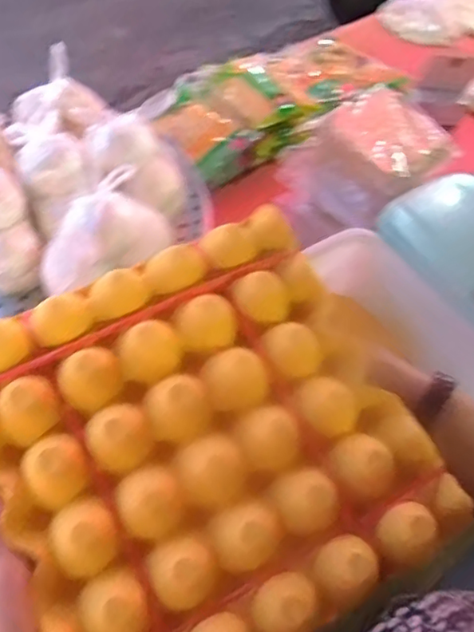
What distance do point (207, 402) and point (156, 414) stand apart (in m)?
0.038

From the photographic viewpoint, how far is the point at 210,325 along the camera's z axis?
1.411 ft

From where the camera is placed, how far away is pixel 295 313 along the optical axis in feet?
1.502

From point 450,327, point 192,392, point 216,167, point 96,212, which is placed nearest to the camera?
point 192,392

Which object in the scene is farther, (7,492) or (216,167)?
(216,167)

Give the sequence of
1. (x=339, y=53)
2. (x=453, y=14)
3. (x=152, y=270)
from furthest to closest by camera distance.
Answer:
(x=453, y=14) → (x=339, y=53) → (x=152, y=270)

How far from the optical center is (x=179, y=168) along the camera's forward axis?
95.1cm

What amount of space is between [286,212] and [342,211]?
0.193 meters

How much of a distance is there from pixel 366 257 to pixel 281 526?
56.4 cm

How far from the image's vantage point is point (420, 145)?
3.075ft

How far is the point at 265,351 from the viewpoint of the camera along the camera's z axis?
425 mm

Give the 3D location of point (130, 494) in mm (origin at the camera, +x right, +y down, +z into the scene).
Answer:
(-72, 119, 361)

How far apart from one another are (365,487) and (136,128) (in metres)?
0.687

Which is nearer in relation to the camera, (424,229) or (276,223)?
(276,223)

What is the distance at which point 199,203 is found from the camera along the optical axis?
3.302 feet

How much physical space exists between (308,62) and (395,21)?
1.480 feet

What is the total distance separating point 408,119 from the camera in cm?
96.3

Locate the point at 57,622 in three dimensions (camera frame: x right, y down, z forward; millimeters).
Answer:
(-112, 191, 330)

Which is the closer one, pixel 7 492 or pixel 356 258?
pixel 7 492

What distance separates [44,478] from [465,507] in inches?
11.65

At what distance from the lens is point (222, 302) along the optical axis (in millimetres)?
434

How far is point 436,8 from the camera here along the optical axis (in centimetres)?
169.3

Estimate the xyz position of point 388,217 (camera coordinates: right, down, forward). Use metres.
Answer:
(0.210, -0.138, 0.801)
